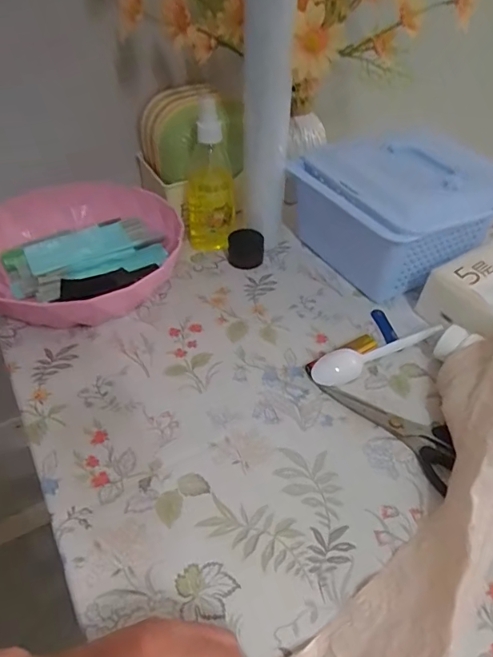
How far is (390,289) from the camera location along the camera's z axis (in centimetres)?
52.7

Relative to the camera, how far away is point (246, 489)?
38.0 centimetres

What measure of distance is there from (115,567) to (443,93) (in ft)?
1.927

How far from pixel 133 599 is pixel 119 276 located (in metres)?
0.293

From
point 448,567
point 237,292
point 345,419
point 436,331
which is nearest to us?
point 448,567

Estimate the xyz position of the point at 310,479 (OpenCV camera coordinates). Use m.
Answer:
(0.052, 0.124, 0.387)

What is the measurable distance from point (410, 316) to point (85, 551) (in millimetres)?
394

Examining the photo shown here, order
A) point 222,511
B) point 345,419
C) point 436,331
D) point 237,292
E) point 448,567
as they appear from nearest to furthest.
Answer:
point 448,567 < point 222,511 < point 345,419 < point 436,331 < point 237,292

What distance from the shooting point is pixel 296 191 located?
57.9 cm

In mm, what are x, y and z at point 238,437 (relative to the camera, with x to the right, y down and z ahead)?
(-7, 95, 413)

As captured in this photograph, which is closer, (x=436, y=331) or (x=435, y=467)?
(x=435, y=467)

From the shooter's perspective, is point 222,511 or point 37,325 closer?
point 222,511

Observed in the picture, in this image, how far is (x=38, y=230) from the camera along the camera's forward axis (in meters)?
0.629

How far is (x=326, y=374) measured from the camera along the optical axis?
1.497 ft

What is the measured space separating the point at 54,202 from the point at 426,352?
0.493 m

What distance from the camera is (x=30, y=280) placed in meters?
0.535

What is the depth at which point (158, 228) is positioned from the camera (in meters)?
0.589

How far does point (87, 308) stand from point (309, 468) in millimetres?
261

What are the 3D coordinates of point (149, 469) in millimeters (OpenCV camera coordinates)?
(-80, 116, 390)

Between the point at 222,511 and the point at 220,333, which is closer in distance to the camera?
the point at 222,511

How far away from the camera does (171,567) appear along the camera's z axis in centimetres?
33.4

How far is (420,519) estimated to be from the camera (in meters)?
0.366

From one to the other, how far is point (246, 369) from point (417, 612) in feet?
0.803
